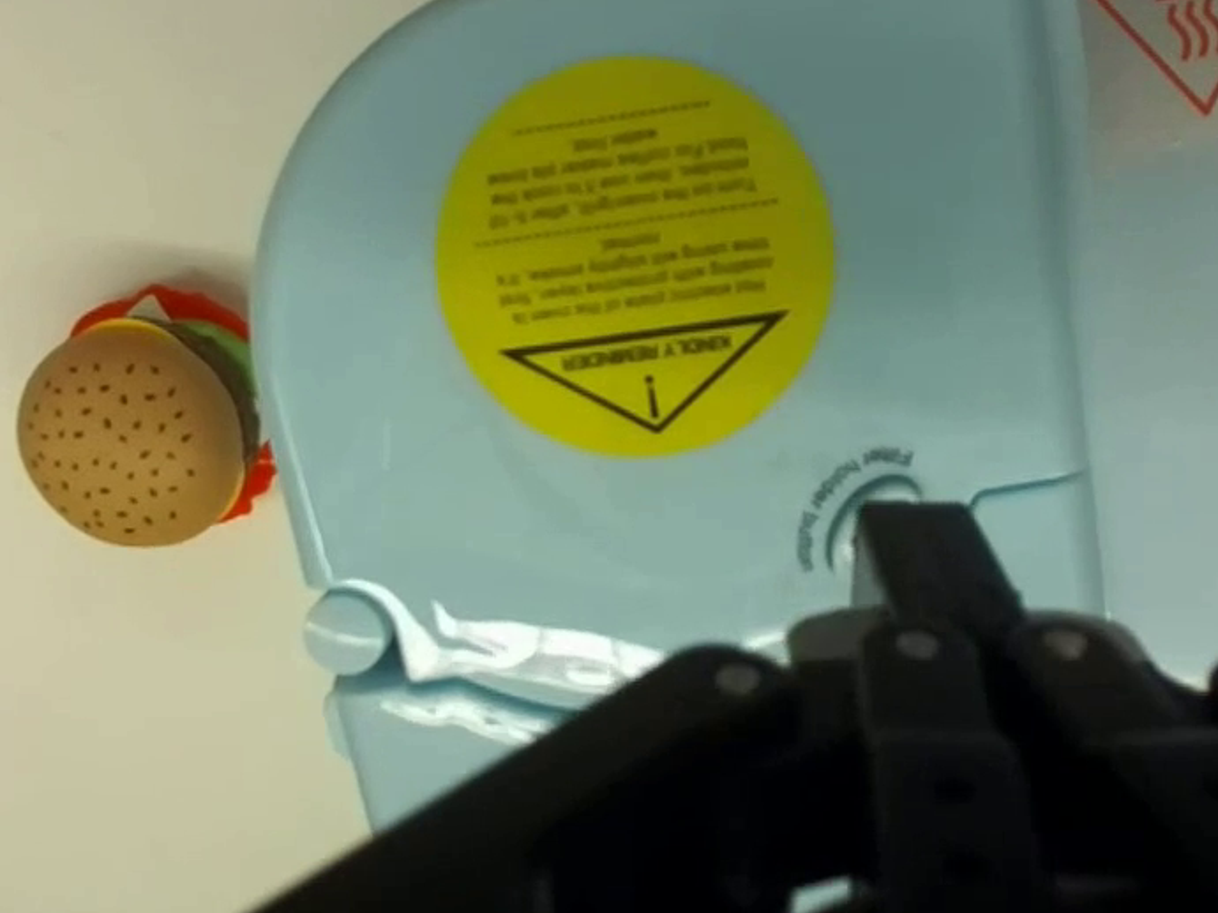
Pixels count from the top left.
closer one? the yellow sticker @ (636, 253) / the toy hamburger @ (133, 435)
The yellow sticker.

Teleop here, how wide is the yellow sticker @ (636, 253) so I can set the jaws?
Around 6.5 cm.

